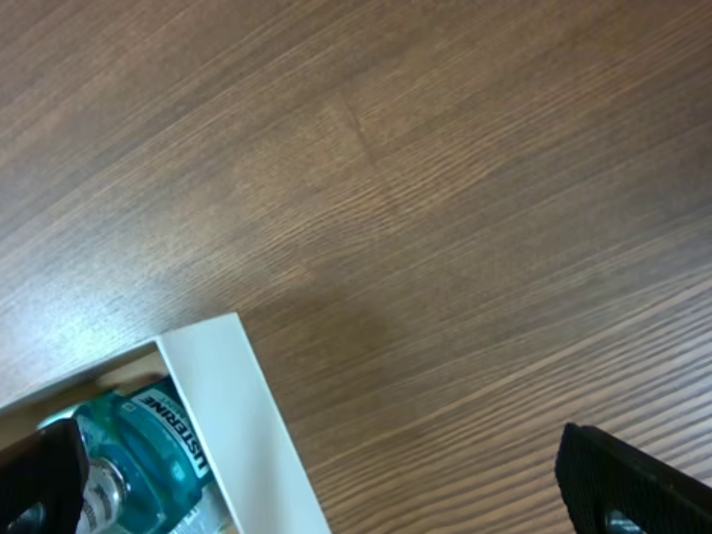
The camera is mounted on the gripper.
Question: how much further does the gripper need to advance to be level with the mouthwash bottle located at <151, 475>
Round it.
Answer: Approximately 10 centimetres.

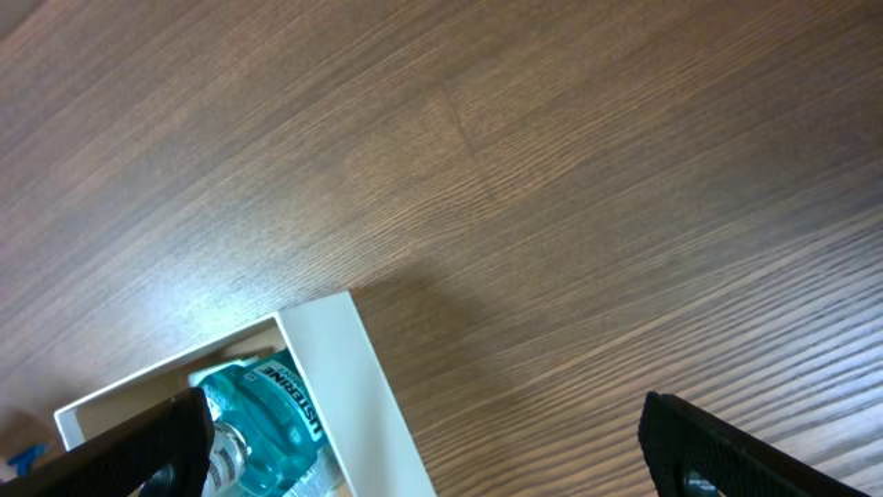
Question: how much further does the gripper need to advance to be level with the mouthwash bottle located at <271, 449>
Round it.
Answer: Approximately 9 centimetres.

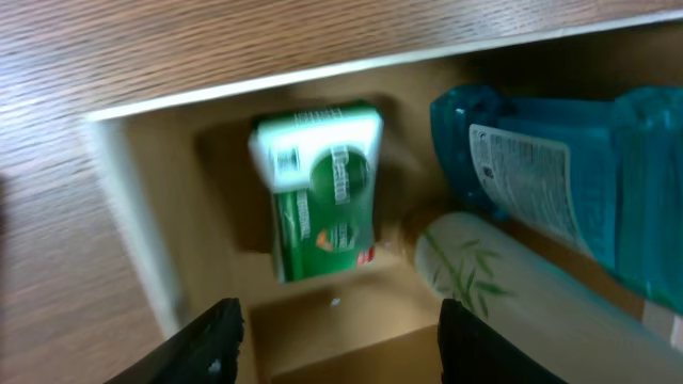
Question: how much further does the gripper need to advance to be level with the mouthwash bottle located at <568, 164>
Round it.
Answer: Approximately 4 centimetres.

